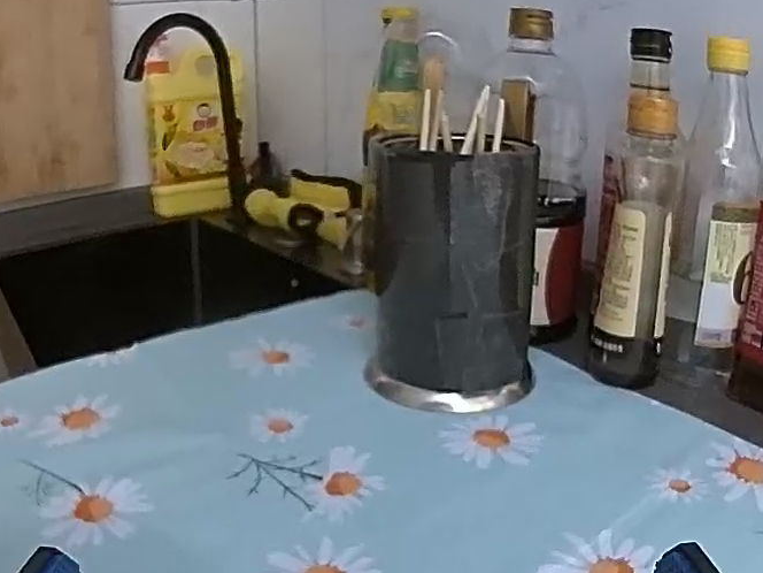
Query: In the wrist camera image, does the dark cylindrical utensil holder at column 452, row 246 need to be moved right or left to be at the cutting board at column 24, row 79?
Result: Left
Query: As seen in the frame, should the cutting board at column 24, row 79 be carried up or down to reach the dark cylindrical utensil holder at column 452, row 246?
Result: Down
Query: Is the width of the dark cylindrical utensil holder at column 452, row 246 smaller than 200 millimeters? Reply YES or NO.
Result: YES
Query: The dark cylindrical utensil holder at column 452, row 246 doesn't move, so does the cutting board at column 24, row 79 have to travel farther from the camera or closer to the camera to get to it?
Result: Closer
